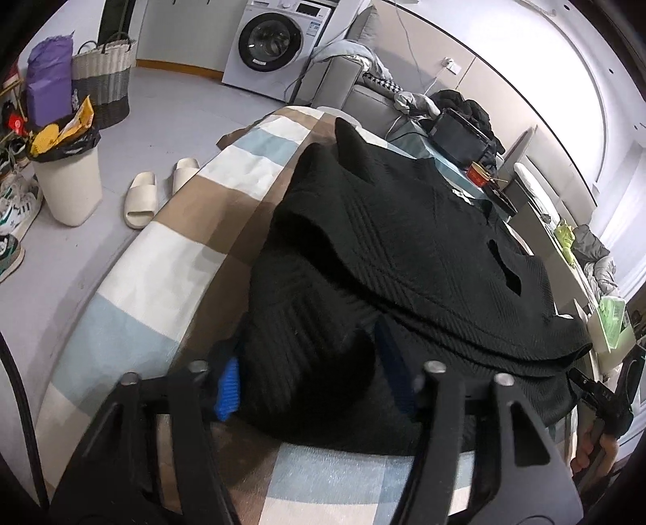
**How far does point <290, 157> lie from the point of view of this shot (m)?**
0.290 meters

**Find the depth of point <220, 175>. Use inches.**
8.8 inches

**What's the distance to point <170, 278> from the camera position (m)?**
0.146 meters

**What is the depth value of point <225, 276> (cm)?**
16.4 centimeters

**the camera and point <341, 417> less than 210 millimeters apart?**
yes

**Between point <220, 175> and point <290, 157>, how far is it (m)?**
0.100 meters

